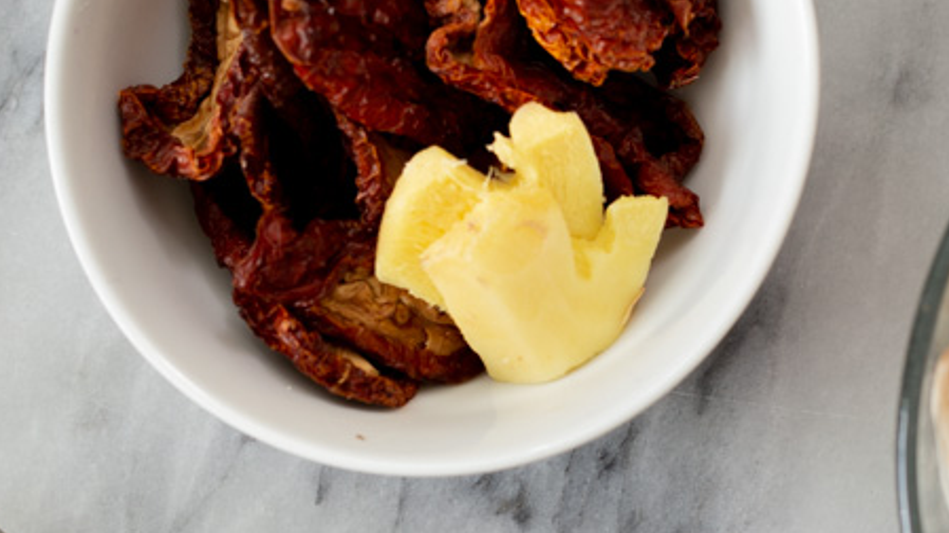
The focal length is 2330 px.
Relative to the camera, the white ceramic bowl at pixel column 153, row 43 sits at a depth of 36.1 centimetres.
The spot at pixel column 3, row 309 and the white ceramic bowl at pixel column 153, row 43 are 6.3 centimetres apart.
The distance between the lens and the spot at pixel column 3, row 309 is 39.7 centimetres.
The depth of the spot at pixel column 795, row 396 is 38.9 centimetres.
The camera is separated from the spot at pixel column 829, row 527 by 39.0 centimetres.
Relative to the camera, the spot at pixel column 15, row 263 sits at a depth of 39.7 centimetres.
